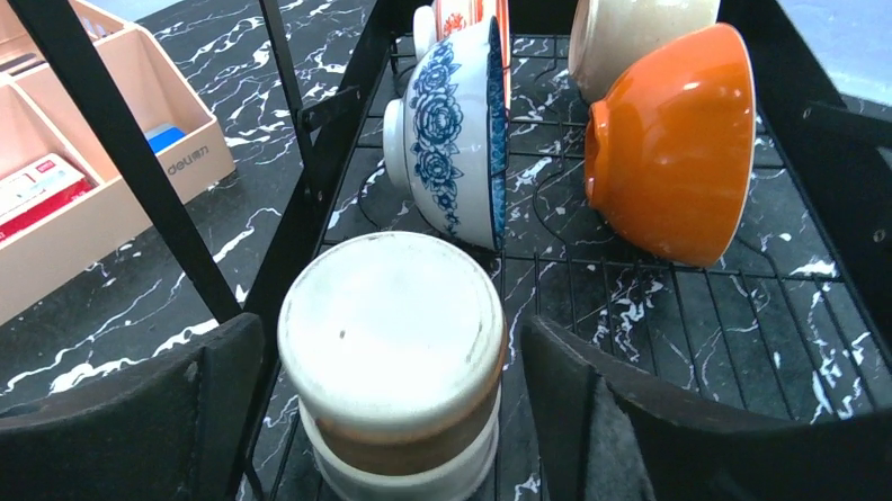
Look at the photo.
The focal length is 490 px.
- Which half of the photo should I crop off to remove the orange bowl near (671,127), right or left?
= right
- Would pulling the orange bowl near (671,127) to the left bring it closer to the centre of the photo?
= yes
